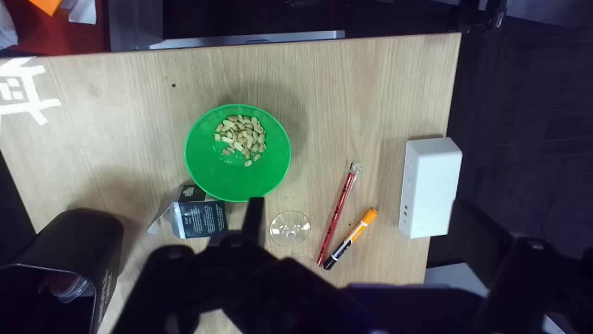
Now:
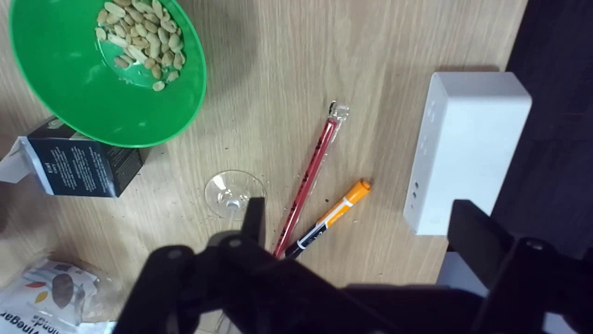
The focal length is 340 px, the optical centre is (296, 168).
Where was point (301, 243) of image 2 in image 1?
[334, 256]
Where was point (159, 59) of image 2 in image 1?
[251, 148]
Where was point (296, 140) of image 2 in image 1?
[329, 187]
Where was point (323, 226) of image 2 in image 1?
[349, 242]
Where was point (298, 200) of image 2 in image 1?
[332, 226]
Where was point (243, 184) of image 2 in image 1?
[295, 220]
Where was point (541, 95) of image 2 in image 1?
[475, 132]
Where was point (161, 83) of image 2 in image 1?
[250, 161]
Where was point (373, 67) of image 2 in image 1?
[373, 140]
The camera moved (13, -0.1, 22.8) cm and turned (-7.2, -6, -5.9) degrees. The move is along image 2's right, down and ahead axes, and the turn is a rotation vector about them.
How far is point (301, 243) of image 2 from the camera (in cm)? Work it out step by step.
Match in image 1: (334, 256)
Lens distortion: small
Corrected for the turn = (334, 256) rotated by (7.2, 6, 5.9) degrees = (362, 218)
Shift in x = 362 - 301 = 61 px
Pixels from centre = 362 - 296 = 66 px
Depth = (focal length · move right - pixels from centre · move ahead) / shift = (340 · 13 - 66 · 22.8) / 61 = (4420 - 1504.8) / 61 = 2915.2 / 61 = 47.8 cm
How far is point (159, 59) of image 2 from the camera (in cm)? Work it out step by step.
Match in image 1: (251, 148)
Lens distortion: small
Corrected for the turn = (251, 148) rotated by (7.2, 6, 5.9) degrees = (291, 102)
Shift in x = 291 - 159 = 132 px
Pixels from centre = 291 - 296 = -5 px
Depth = (focal length · move right - pixels from centre · move ahead) / shift = (340 · 13 - (-5) · 22.8) / 132 = (4420 - (-114)) / 132 = 4534 / 132 = 34.3 cm
